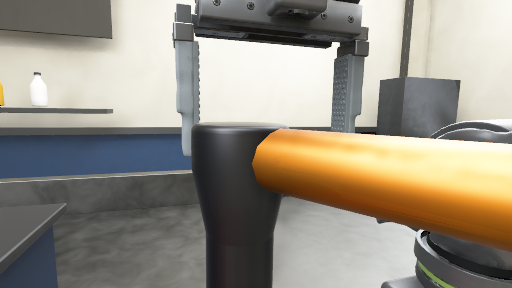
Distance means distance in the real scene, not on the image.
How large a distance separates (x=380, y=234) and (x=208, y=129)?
65.9cm

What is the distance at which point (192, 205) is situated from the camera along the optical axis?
2.652ft

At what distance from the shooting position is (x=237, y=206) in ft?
0.343

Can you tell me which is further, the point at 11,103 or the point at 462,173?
the point at 11,103

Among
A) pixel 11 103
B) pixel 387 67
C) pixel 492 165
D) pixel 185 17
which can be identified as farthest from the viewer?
pixel 387 67

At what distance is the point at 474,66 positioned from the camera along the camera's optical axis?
7.478 ft

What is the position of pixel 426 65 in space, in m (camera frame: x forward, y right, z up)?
(2.714, 1.732, 0.797)

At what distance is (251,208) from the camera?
0.347ft

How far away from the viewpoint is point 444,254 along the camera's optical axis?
178mm

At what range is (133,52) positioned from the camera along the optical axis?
1.955m

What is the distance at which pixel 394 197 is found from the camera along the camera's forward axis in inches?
2.78

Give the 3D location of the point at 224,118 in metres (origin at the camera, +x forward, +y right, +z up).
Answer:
(2.206, -0.260, 0.211)

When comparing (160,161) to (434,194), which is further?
(160,161)

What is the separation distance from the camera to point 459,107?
2407 mm

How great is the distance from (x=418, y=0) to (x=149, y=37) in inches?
99.33

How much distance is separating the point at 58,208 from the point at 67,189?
0.548 meters

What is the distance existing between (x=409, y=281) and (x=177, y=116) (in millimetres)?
2061

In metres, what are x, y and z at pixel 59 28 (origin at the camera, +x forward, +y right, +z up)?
(1.701, -1.250, 0.735)

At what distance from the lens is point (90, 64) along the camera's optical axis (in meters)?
1.887

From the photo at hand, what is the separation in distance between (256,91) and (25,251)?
6.923ft

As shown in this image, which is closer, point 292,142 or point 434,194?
point 434,194

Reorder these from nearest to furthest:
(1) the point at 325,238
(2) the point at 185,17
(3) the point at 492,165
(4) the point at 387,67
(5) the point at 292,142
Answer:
(3) the point at 492,165 < (5) the point at 292,142 < (2) the point at 185,17 < (1) the point at 325,238 < (4) the point at 387,67

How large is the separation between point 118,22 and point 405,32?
2458 mm
